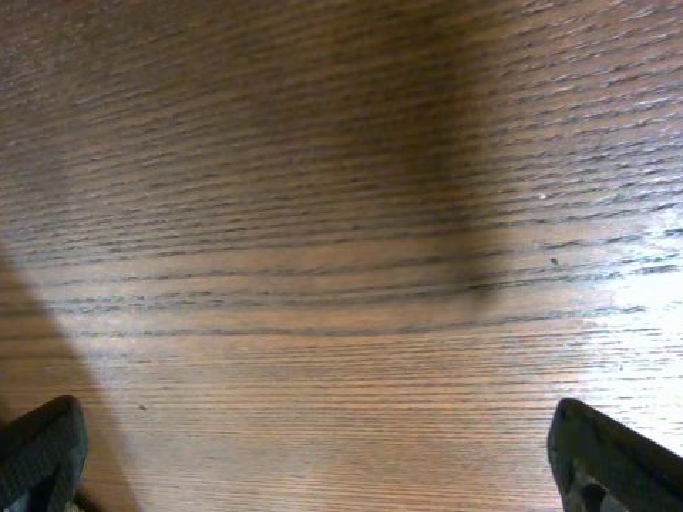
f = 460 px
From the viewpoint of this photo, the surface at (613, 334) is 11.3 centimeters away.
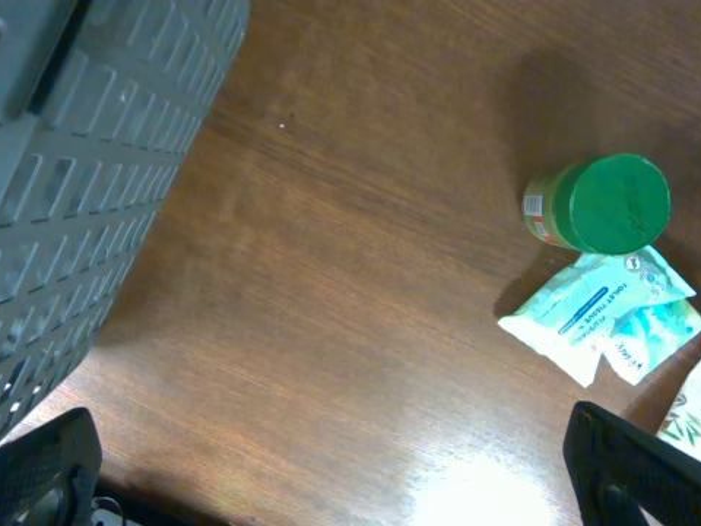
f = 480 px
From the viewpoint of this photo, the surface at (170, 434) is 40.9 centimeters away.
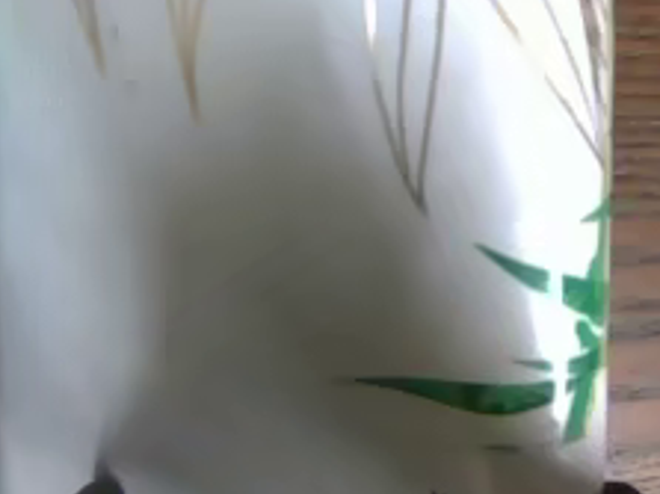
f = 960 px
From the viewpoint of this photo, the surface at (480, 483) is 7.9 centimeters away.
